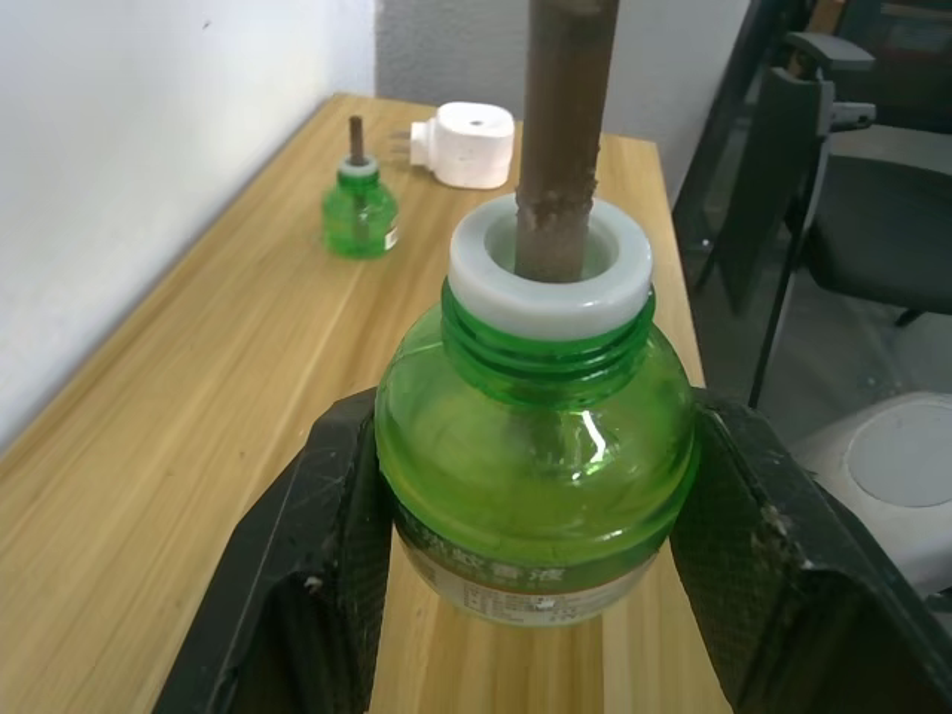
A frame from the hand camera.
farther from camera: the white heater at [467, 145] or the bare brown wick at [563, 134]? white heater
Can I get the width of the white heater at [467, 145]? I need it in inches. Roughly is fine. 3
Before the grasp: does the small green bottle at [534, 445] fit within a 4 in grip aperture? Yes
